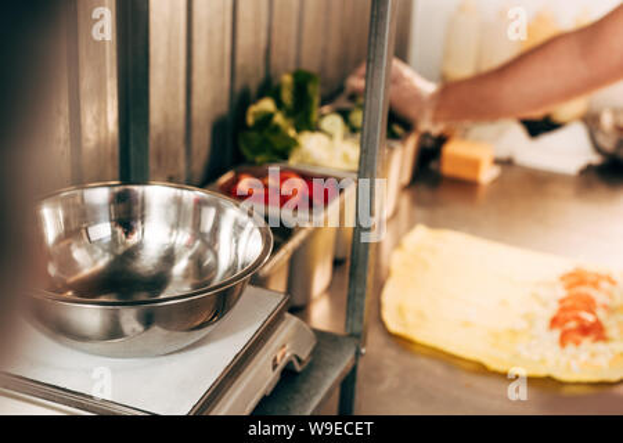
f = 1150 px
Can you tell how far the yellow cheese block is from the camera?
The yellow cheese block sits about 7.2 feet away.

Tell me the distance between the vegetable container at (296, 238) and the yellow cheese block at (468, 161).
My estimate is 2.5 feet.

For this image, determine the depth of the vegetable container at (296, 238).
Its depth is about 5.0 feet.

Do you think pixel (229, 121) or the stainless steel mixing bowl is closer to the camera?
Pretty sure it's the stainless steel mixing bowl.

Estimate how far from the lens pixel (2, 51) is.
Pixel (2, 51) sits about 4.0 feet away.

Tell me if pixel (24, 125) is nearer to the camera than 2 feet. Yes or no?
No

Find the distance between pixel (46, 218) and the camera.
The camera is 3.8 feet from pixel (46, 218).

